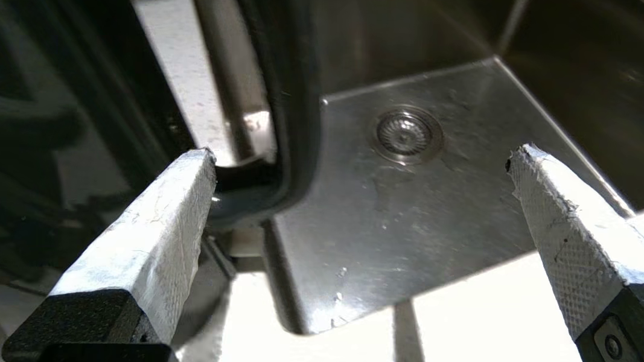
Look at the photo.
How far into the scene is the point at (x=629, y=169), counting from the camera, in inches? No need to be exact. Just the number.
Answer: 21
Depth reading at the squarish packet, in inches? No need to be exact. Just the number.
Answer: Squarish packet not found.
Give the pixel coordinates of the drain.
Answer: (x=408, y=133)
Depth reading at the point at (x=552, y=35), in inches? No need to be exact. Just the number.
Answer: 23
